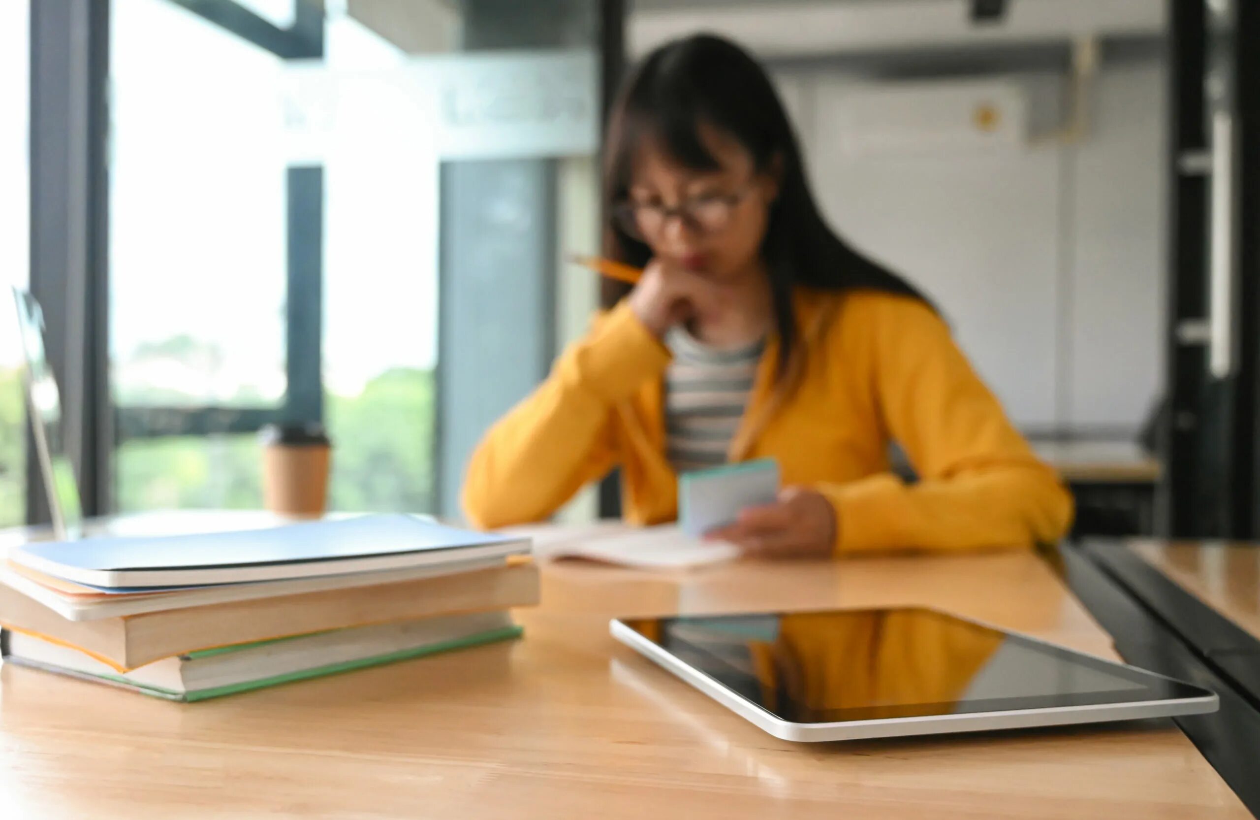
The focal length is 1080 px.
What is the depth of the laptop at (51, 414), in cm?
92.3
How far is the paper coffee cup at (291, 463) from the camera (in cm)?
132.9
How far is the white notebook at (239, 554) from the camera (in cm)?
54.2
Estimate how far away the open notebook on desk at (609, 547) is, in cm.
102.1
